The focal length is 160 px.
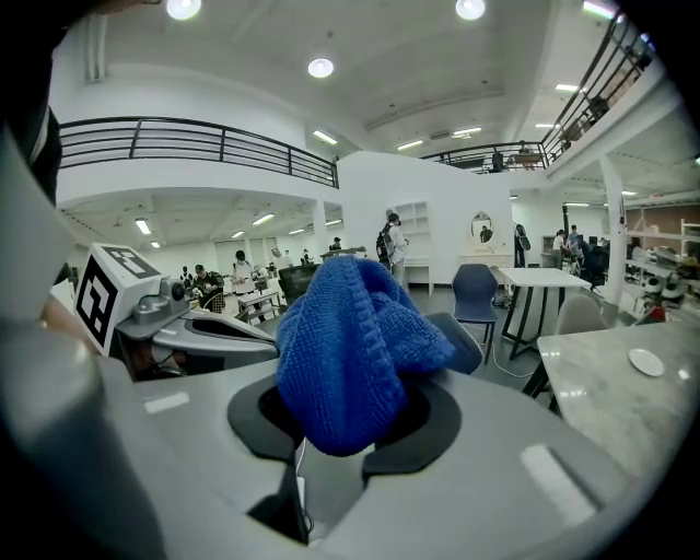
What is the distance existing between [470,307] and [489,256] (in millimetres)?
1849

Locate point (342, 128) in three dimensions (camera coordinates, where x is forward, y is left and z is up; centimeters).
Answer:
(441.3, 18.8, 487.2)

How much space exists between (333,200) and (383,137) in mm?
4644

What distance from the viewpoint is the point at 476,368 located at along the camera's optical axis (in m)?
0.501

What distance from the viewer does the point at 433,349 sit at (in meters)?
0.074

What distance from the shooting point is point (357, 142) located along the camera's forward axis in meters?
5.036

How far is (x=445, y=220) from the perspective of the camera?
114.18 inches

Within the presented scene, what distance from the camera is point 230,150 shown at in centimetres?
218.5

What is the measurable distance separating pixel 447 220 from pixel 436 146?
5.626m

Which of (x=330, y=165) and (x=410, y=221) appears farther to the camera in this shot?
(x=330, y=165)

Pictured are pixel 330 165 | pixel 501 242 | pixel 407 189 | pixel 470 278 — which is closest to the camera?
pixel 470 278

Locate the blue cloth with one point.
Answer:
(350, 350)

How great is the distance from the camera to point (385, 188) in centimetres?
342.4

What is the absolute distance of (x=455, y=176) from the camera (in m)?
2.636

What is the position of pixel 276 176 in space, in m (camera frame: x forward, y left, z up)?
(2.812, 1.414, 1.942)

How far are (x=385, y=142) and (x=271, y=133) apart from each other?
17.885ft

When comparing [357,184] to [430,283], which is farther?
[357,184]

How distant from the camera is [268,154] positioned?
2718mm
